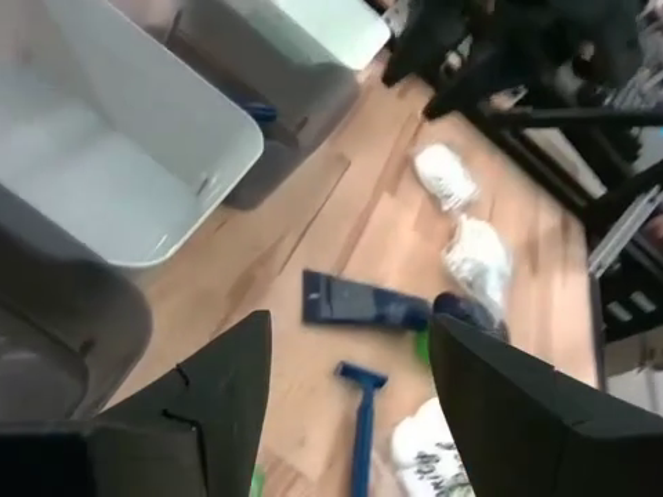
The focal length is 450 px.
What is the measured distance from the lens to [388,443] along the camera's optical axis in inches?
12.12

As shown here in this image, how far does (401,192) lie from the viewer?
47.7 centimetres

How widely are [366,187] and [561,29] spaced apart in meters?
0.23

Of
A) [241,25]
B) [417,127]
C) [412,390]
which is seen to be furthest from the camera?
[417,127]

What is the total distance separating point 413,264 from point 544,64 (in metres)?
0.21

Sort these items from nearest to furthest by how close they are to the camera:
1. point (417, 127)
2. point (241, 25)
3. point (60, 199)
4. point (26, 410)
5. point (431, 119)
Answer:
point (26, 410) → point (60, 199) → point (431, 119) → point (241, 25) → point (417, 127)

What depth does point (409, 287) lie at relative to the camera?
407 millimetres

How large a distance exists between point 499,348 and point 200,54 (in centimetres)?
40.2

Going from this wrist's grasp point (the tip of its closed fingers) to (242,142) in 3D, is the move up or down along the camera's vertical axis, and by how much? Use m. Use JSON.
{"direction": "up", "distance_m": 0.087}

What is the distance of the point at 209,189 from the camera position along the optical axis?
0.31 metres

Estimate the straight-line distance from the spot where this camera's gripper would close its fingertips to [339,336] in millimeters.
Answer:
228

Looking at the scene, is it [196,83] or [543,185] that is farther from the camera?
[543,185]

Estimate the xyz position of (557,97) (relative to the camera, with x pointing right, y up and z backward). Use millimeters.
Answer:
(408, 274, -826)

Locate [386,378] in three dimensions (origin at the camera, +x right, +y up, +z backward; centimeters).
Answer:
(3.9, -9.5, -32.7)

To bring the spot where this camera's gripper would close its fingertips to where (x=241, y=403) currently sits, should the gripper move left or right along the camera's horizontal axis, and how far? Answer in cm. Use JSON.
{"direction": "left", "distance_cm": 2.1}

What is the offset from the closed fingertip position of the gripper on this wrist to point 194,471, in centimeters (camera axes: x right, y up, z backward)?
(-2.3, -0.9, 5.3)

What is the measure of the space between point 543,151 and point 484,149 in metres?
0.14

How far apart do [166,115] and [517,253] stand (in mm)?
432

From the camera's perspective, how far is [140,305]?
17.7cm

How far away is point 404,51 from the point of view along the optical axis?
1.060ft

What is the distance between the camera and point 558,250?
618 millimetres

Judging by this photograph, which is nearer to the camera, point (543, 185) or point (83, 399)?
point (83, 399)

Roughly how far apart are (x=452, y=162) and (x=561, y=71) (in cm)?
28.6

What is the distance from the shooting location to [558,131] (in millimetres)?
819

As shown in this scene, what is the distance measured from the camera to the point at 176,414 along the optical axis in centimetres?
5.9

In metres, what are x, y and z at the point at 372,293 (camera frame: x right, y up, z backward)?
(0.031, -0.035, -0.351)
